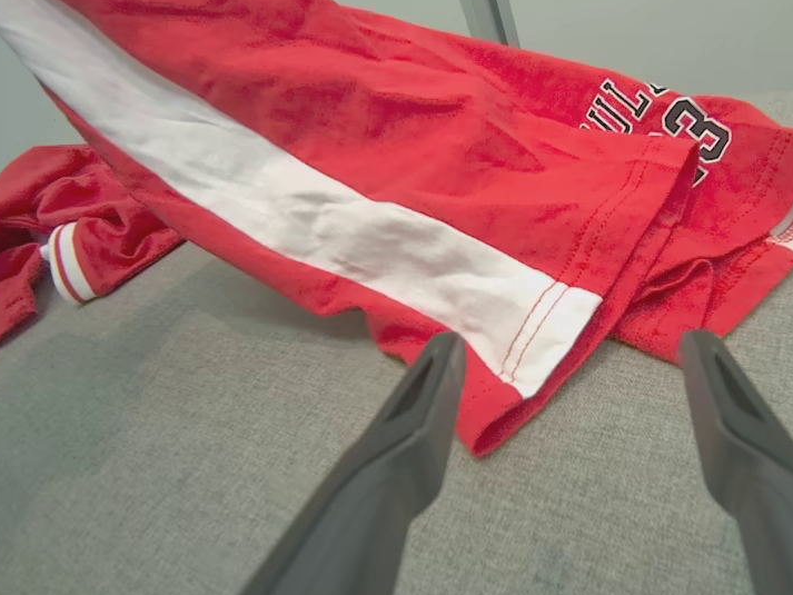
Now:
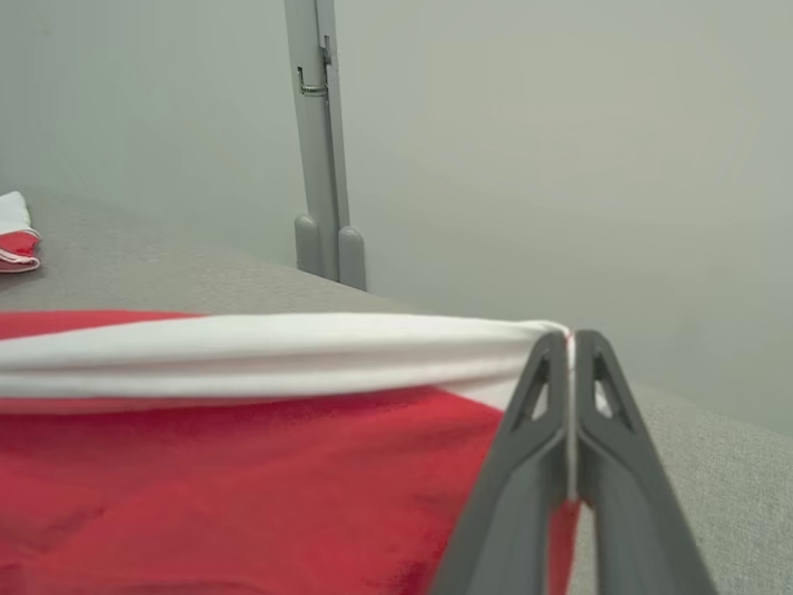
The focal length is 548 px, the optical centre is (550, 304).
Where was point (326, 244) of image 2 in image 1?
hidden
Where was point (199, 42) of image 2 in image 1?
out of view
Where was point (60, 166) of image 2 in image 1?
hidden
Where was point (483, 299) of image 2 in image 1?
hidden
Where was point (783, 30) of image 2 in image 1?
out of view
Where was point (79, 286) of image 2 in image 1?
hidden
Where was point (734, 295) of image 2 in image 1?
out of view
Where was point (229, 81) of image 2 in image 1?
out of view
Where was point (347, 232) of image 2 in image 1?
hidden
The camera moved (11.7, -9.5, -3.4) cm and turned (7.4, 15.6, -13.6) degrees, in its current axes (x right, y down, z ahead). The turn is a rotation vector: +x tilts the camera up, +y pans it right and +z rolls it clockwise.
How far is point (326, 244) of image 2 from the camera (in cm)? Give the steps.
Same point in image 1: hidden, so can't triangulate
Depth by eye ~ 81.3 cm
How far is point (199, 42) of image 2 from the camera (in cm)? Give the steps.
Same point in image 1: out of view, so can't triangulate
Depth by eye ~ 70.7 cm
